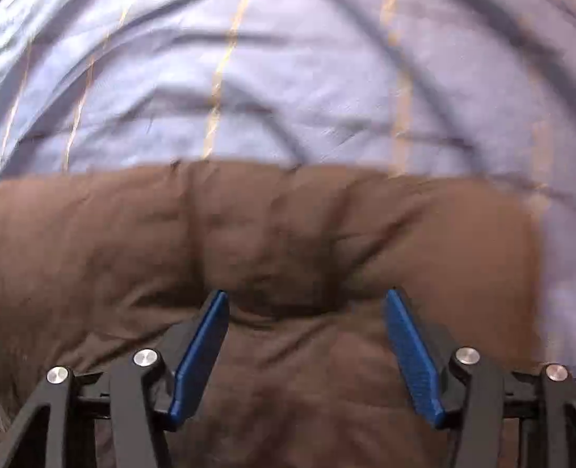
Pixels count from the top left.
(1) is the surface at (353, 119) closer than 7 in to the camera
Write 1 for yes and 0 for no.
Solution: 0
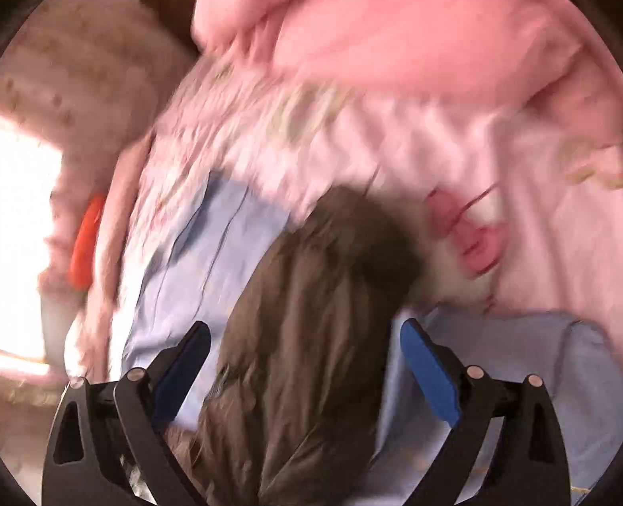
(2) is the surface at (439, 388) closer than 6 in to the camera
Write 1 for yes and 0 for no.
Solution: 1
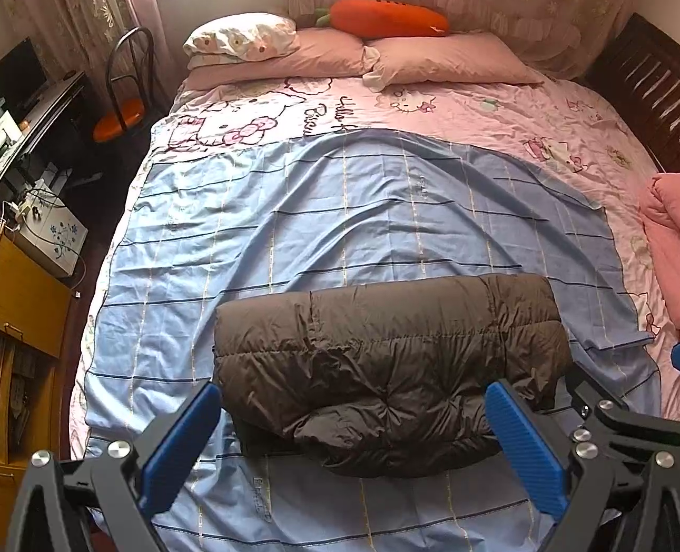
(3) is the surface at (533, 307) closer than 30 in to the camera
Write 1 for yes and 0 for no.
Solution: 1
